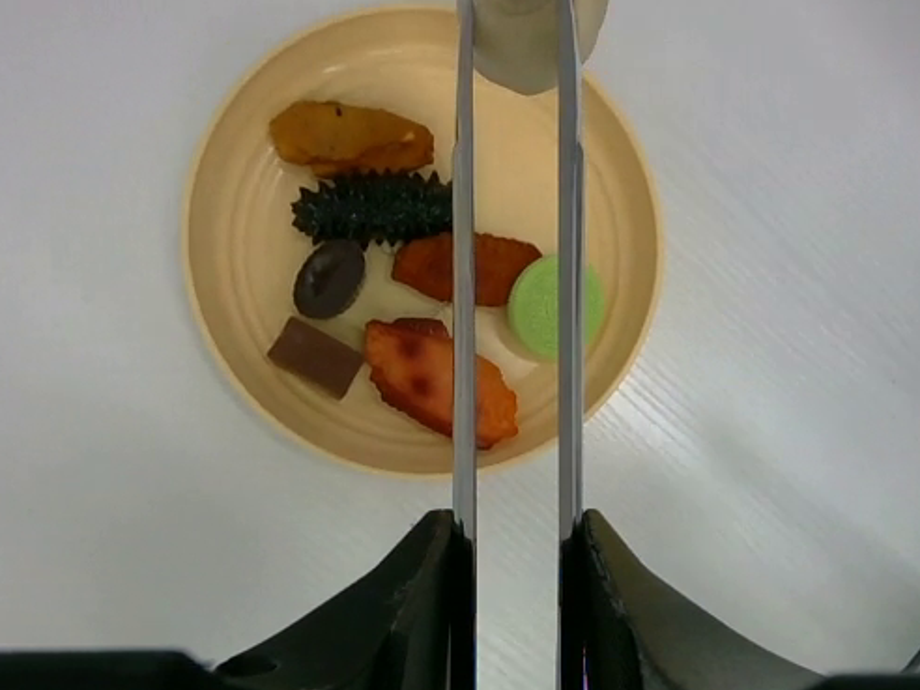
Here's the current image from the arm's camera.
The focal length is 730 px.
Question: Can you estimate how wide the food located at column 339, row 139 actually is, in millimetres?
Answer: Around 28 millimetres

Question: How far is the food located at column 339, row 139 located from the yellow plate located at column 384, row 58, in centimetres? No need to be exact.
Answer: Around 4 centimetres

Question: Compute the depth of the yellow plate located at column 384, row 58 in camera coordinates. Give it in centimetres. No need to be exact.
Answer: Around 32 centimetres

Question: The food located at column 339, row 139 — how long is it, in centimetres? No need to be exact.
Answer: Around 7 centimetres

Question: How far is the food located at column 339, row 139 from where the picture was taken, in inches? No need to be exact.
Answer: Around 12 inches

